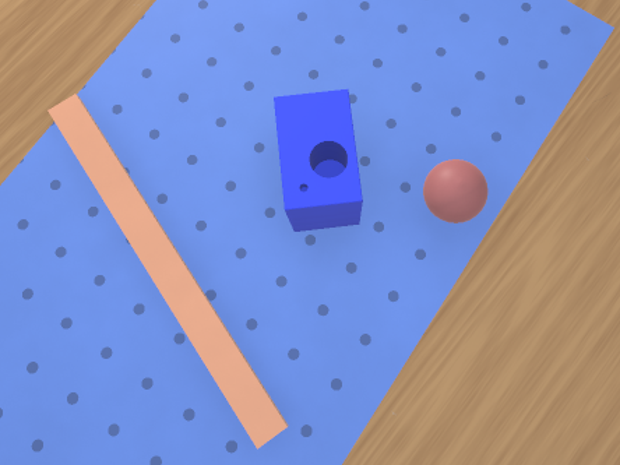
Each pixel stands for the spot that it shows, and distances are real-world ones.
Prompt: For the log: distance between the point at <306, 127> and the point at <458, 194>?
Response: about 10.7 cm

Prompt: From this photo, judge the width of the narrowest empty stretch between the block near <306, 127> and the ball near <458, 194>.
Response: about 4.4 cm

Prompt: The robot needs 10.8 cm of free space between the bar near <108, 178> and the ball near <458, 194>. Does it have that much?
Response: yes

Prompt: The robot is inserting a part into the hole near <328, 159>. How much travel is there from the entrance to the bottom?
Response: about 4.1 cm

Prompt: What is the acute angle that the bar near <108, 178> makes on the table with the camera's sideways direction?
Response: about 56°

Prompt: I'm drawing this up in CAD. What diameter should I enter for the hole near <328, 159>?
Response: about 2.3 cm

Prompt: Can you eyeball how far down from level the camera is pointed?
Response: about 80°

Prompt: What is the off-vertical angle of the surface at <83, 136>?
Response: about 90°

